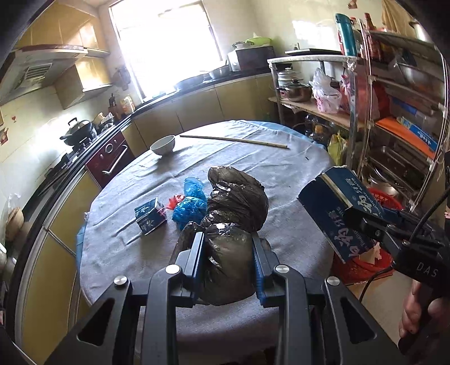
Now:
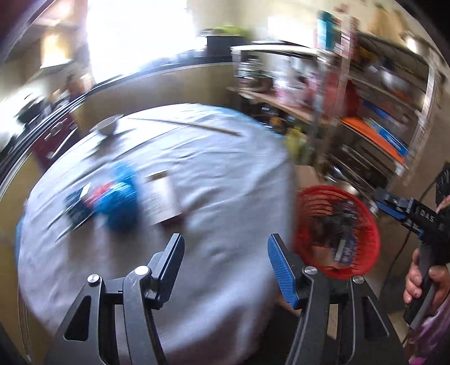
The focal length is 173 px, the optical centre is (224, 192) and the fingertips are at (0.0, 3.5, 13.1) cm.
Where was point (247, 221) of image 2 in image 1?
[299, 222]
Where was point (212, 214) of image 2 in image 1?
[272, 217]
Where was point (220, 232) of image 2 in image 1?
[278, 231]
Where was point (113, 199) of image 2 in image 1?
[187, 210]
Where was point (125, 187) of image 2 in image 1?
[195, 200]
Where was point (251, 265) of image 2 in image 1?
[301, 257]
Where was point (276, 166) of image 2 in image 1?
[320, 174]
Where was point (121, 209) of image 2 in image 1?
[193, 218]
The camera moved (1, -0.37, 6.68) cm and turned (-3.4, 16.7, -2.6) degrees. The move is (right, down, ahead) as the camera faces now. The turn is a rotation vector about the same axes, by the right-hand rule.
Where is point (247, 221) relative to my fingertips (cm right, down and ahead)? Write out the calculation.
Same point in image 1: (299, 222)
Lens distortion: small
With the camera's turn undone = (299, 222) rotated by (3.4, -16.7, 2.6) degrees = (243, 212)
Parallax in y = 212 - 221 = -9 px, too small to triangulate
Depth ≈ 26.2 cm
Right of the camera = (x - centre x) · depth / focal length = (247 - 224) · 26.2 / 173 = 3.5 cm
Down from the camera = (y - centre y) · depth / focal length = (221 - 192) · 26.2 / 173 = 4.4 cm
From the fingertips = (right, down, depth) - fingertips = (3.5, 4.4, 26.2) - (0.0, 3.5, 13.1) = (3.5, 0.9, 13.1) cm
Would the fingertips close on that exact spot? no
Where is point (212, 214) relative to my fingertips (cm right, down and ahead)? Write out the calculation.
Same point in image 1: (272, 217)
Lens distortion: small
With the camera's turn undone = (272, 217) rotated by (3.4, -16.7, 2.6) degrees = (219, 207)
Parallax in x = 219 - 212 = 7 px, too small to triangulate
Depth ≈ 27.5 cm
Right of the camera = (x - centre x) · depth / focal length = (212 - 224) · 27.5 / 173 = -1.9 cm
Down from the camera = (y - centre y) · depth / focal length = (214 - 192) · 27.5 / 173 = 3.5 cm
From the fingertips = (right, down, depth) - fingertips = (-1.9, 3.5, 27.5) - (0.0, 3.5, 13.1) = (-1.9, 0.0, 14.4) cm
Would the fingertips close on that exact spot? no
